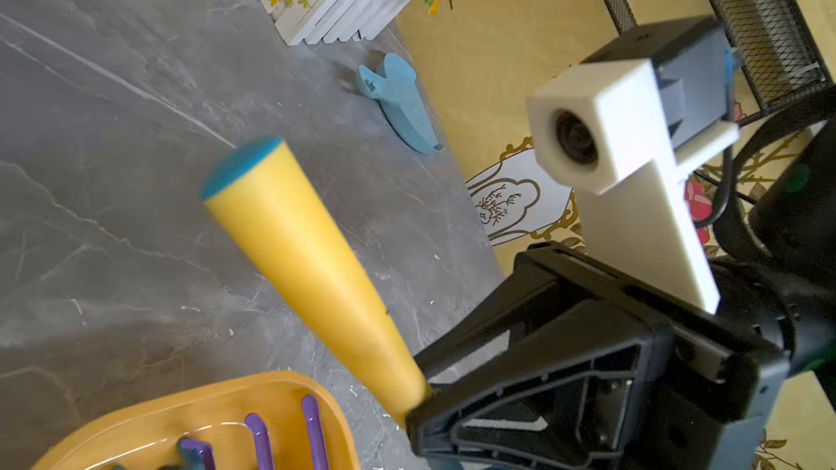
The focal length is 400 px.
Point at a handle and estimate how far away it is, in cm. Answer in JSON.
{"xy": [308, 254], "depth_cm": 9.6}
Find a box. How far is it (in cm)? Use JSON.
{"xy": [167, 407], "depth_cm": 17.2}
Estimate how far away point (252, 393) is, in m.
0.215
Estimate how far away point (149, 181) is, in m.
0.269
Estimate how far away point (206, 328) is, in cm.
26.4
